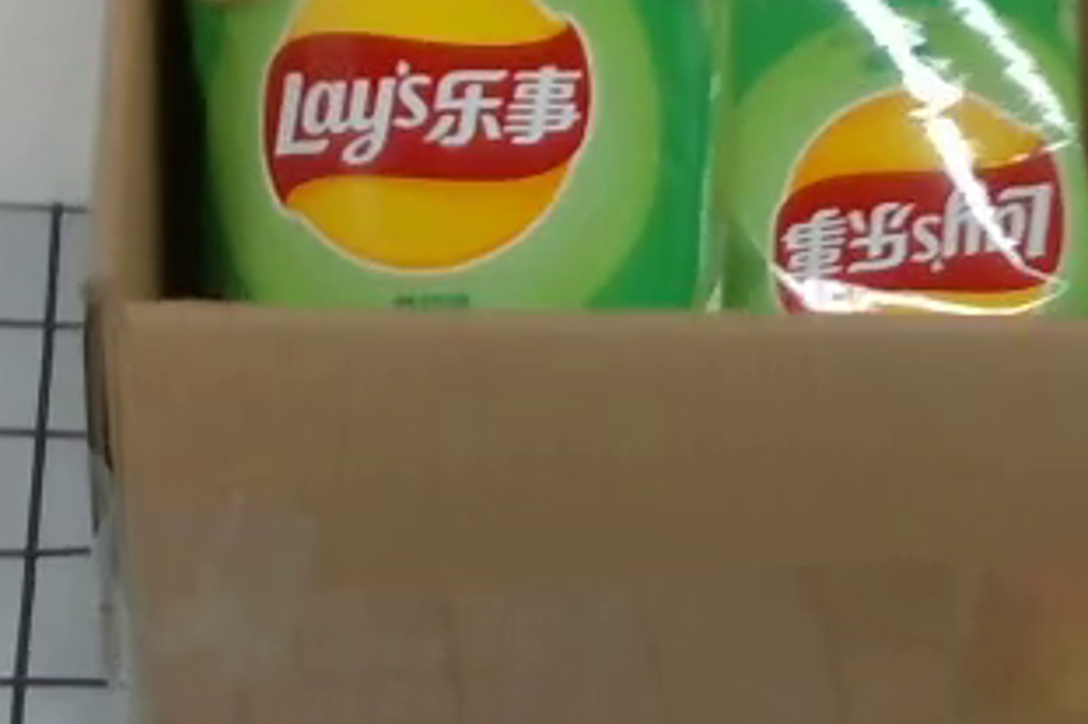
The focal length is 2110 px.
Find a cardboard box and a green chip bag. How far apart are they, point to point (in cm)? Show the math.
Cardboard box: pixel (491, 568), depth ≈ 40.4 cm
Green chip bag: pixel (460, 61), depth ≈ 43.9 cm
Gap in the image plane ≈ 10.6 cm
Depth gap = 43.9 - 40.4 = 3.5 cm
Total distance = √(gap in the image plane² + depth gap²) = √(10.6² + 3.5²) = 11.2 cm
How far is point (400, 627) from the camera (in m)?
0.416
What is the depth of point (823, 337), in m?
0.364
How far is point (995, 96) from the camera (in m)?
0.487
